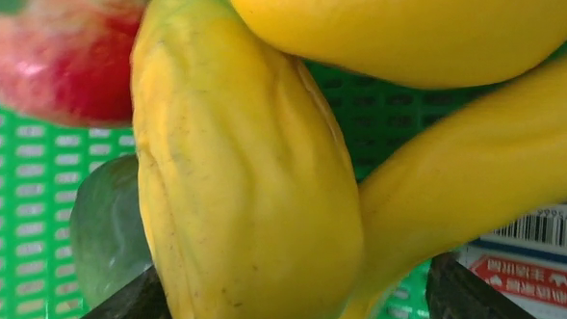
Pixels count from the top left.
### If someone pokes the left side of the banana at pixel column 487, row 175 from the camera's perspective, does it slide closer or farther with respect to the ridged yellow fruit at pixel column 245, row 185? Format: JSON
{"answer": "farther"}

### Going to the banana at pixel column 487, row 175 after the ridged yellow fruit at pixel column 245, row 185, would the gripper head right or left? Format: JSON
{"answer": "right"}

